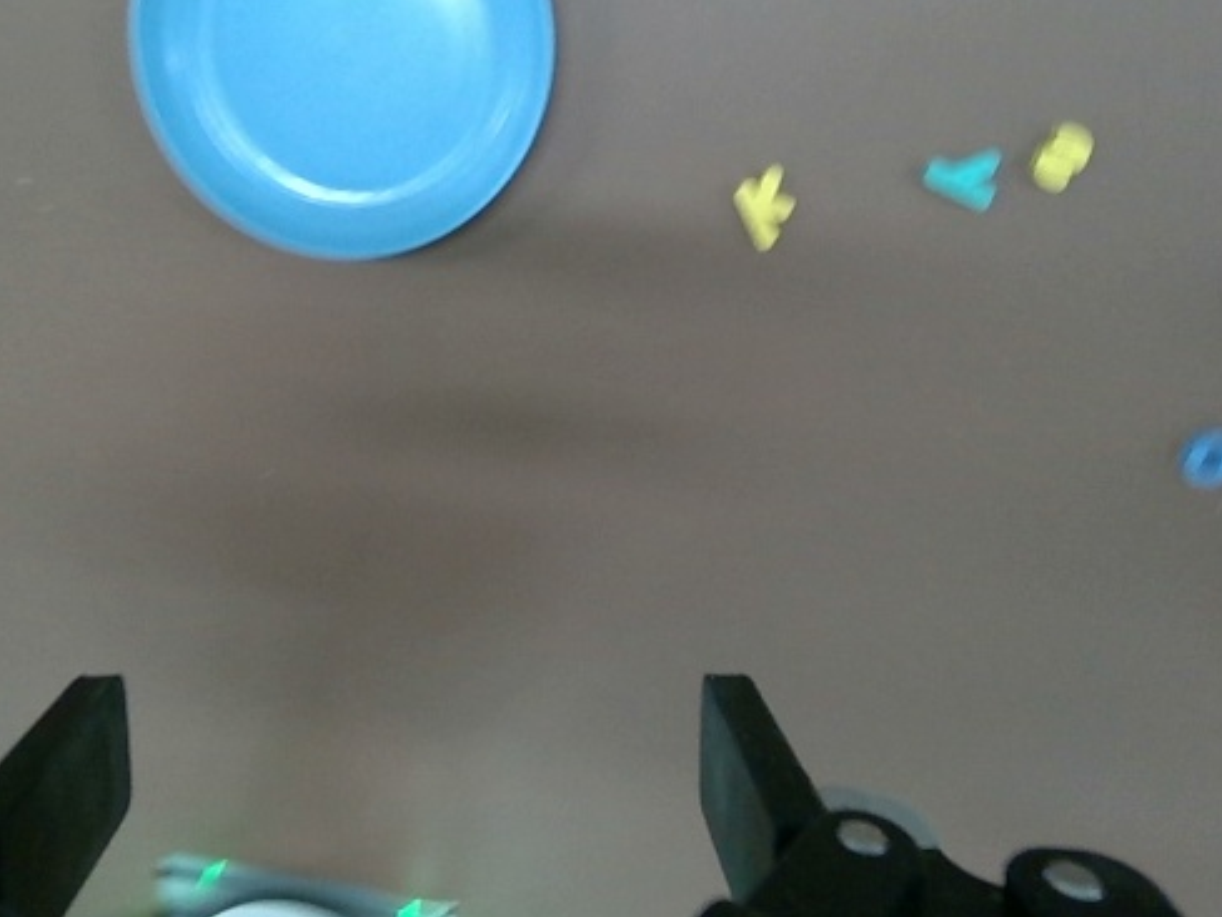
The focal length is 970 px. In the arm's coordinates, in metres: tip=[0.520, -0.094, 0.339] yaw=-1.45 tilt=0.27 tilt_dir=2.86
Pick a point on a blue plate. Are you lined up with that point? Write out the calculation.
Blue plate: at (344, 36)
Going straight down, the gripper lands at: (529, 227)
Offset right in the image ≈ -0.088 m
Offset up in the image ≈ 0.093 m
Image right, in the arm's axes = (cos(yaw), sin(yaw)) = (cos(-1.45), sin(-1.45)) = (0.121, -0.993)
Image up, in the arm's axes = (-sin(yaw), cos(yaw)) = (0.993, 0.121)
Move = offset right × image right + offset up × image up = -0.088 × (0.121, -0.993) + 0.093 × (0.993, 0.121) = (0.082, 0.099) m
Target = tip + move = (0.520, -0.094) + (0.082, 0.099) = (0.602, 0.005) m
Distance to move = √(0.082² + 0.099²) = 0.129 m
Lined up (within 0.02 m)? 0.129 ≥ 0.02, so no
